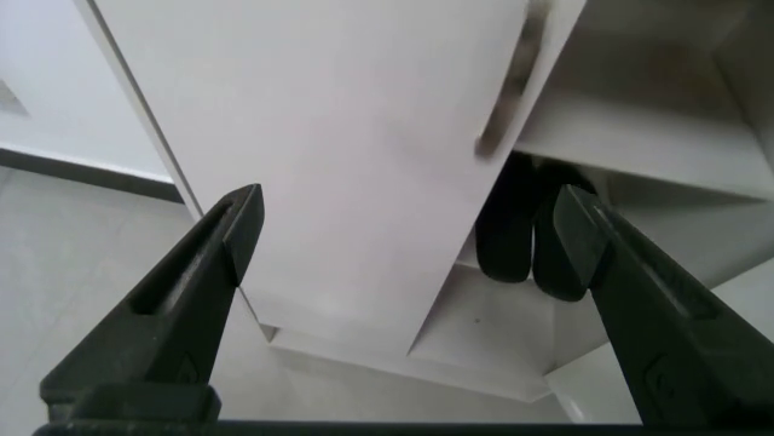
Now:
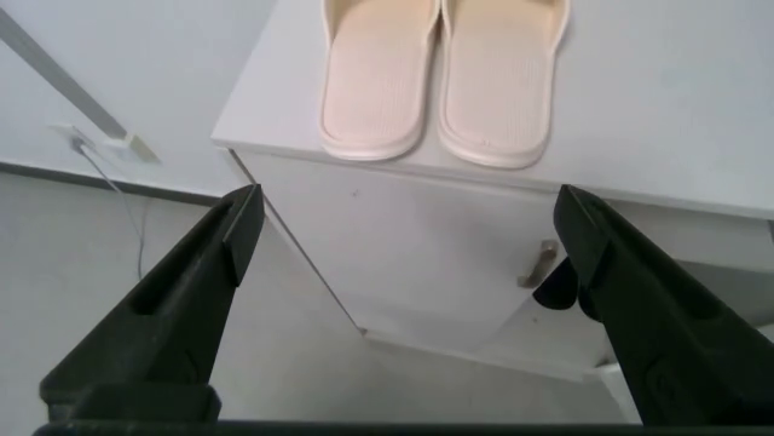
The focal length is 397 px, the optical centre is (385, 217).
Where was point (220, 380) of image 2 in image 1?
hidden
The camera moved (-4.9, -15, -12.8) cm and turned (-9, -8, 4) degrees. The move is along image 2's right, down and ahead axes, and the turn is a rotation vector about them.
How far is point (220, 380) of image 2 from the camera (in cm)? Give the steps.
In image 1: hidden, so can't triangulate
Depth by eye ~ 85.2 cm
